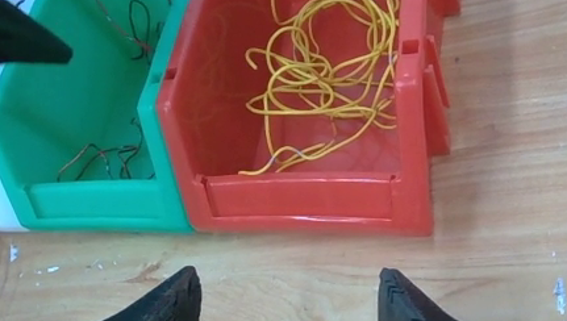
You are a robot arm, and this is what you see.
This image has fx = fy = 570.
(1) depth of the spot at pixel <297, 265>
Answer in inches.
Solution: 11.2 inches.
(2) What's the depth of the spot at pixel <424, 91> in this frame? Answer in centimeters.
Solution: 22.5 centimeters.
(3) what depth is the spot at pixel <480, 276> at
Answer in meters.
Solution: 0.242 meters.
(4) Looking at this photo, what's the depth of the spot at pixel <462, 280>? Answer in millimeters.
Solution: 244 millimeters.
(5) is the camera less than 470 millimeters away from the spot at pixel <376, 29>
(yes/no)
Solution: Yes.
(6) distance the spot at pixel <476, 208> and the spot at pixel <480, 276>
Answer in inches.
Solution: 1.3 inches.
